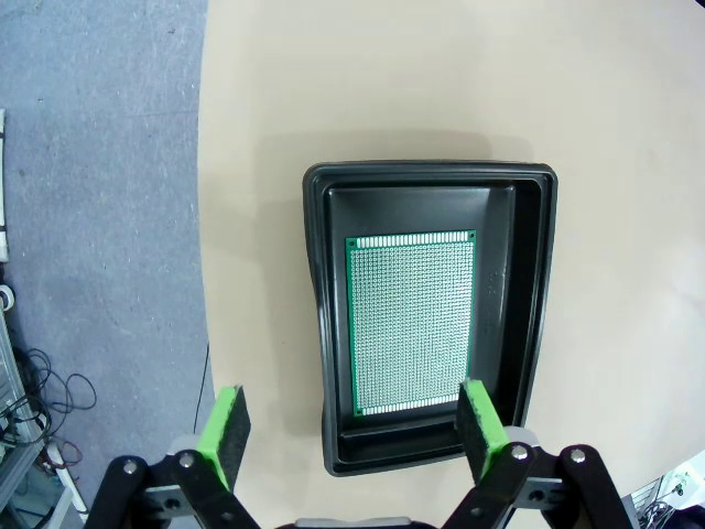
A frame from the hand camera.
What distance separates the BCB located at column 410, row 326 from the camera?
9.5 inches
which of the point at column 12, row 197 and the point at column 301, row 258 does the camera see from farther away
the point at column 12, row 197
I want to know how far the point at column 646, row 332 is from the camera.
11.4 inches
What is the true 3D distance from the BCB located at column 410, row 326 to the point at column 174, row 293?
40.0 inches
